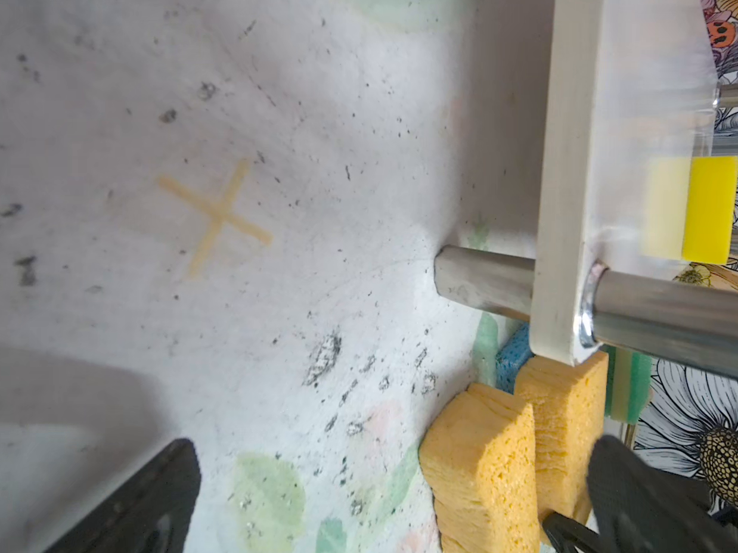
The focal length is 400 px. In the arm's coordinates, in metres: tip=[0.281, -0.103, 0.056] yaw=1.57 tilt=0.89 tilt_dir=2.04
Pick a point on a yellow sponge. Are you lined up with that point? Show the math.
Yellow sponge: at (476, 451)
Where the gripper would land if it went straight down: (278, 395)
Offset right in the picture ≈ 0.080 m
Offset up in the picture ≈ -0.046 m
Picture right, in the arm's axes = (cos(yaw), sin(yaw)) = (cos(1.57), sin(1.57)) = (0.001, 1.000)
Picture up, in the arm's axes = (-sin(yaw), cos(yaw)) = (-1.000, 0.001)
Move = offset right × picture right + offset up × picture up = 0.080 × (0.001, 1.000) + (-0.046) × (-1.000, 0.001) = (0.046, 0.080) m
Goal = tip + move = (0.281, -0.103) + (0.046, 0.080) = (0.327, -0.023) m
Distance to move = √(0.046² + 0.080²) = 0.092 m
Lined up (within 0.02 m)? 0.092 ≥ 0.02, so no
